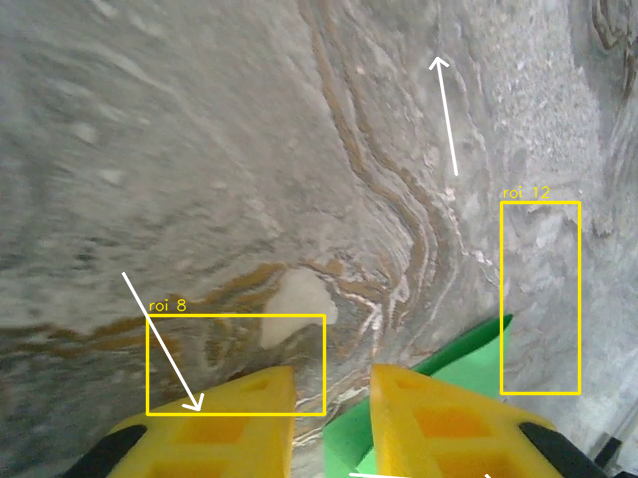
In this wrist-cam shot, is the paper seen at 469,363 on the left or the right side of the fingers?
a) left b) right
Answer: b) right
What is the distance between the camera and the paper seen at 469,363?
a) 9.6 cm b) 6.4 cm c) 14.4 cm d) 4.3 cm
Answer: c) 14.4 cm
